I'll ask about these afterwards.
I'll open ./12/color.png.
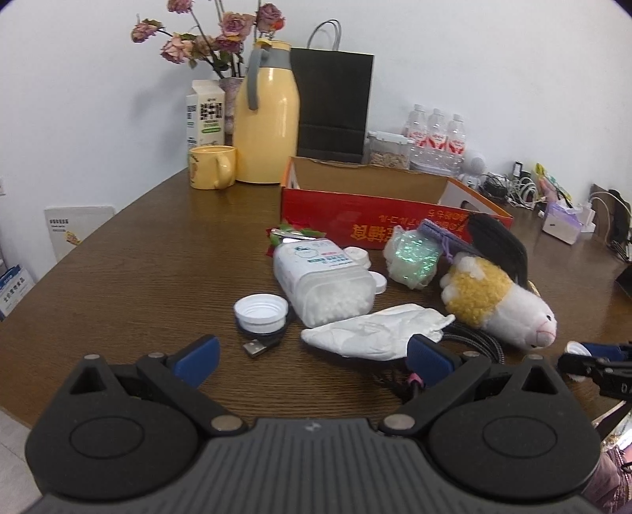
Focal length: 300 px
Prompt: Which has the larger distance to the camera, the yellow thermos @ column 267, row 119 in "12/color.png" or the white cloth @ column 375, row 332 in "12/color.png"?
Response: The yellow thermos is farther.

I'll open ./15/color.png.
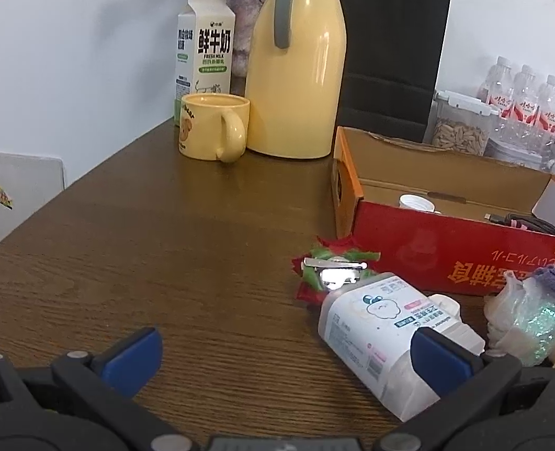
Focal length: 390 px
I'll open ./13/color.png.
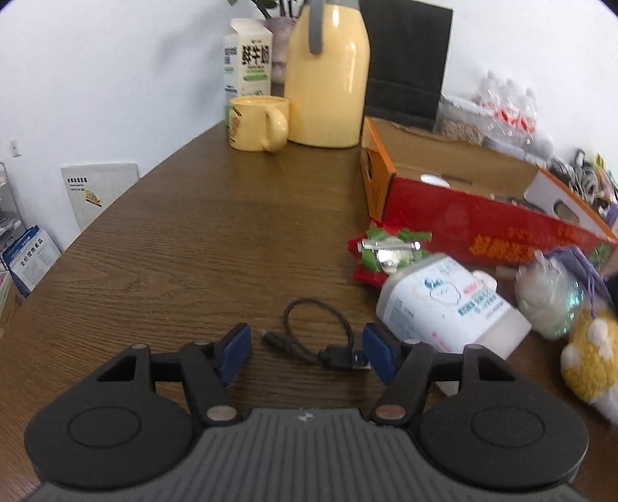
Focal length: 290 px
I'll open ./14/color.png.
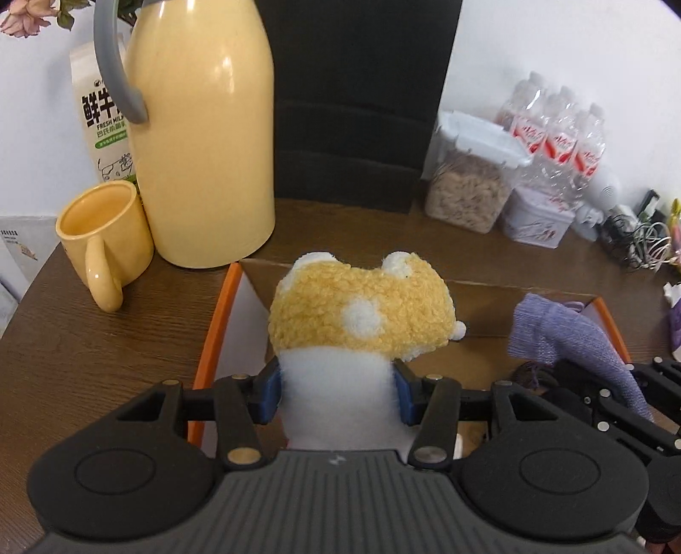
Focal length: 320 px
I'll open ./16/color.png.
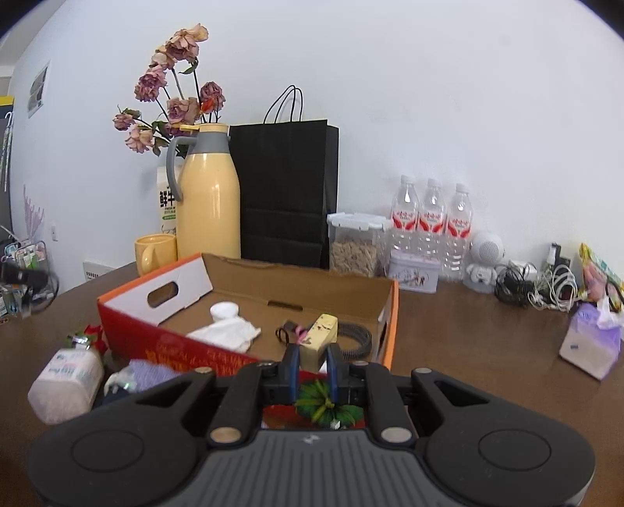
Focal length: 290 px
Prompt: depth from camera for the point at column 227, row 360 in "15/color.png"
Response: I'd estimate 22.1 cm.

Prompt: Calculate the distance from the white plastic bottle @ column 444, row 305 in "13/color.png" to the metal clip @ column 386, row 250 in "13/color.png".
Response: I'd say 5.6 cm.

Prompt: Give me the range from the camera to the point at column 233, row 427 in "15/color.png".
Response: Roughly 18.1 cm from the viewpoint.

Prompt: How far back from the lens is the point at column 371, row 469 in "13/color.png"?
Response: 4.2 cm.

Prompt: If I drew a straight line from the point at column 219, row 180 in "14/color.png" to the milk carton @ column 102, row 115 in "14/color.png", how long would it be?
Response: The distance is about 19.7 cm.

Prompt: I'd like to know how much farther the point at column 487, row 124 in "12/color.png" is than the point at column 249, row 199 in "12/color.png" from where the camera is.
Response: My estimate is 23.2 cm.

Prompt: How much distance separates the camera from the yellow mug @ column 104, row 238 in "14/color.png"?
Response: 21.9 cm.

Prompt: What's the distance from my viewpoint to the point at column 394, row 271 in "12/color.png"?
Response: 28.7 cm or so.

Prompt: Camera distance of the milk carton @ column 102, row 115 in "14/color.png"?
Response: I'd say 24.5 cm.

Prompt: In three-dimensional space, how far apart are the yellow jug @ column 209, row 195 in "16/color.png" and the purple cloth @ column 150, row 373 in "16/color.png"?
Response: Roughly 40.3 cm.

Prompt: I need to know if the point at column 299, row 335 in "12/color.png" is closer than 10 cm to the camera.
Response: nope

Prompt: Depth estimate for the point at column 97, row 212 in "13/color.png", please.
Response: Approximately 89.2 cm.

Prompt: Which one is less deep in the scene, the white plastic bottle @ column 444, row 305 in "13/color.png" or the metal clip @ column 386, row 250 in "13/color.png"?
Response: The white plastic bottle, it seems.

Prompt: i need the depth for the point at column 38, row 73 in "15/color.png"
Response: It's about 78.4 cm away.

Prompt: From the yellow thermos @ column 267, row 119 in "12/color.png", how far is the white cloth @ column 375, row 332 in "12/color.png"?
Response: Around 49.0 cm, point to point.

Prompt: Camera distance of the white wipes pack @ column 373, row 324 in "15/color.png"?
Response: About 20.0 cm.

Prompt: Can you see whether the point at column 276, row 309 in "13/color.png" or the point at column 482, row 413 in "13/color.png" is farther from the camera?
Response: Probably the point at column 276, row 309 in "13/color.png".

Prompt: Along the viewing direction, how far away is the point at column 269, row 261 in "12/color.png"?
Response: The depth is 32.3 cm.

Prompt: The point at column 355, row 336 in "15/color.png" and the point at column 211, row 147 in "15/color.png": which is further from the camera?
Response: Probably the point at column 211, row 147 in "15/color.png".

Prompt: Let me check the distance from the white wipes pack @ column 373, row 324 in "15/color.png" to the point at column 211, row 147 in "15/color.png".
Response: I get 36.4 cm.

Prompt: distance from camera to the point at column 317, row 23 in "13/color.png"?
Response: I'd estimate 30.0 cm.

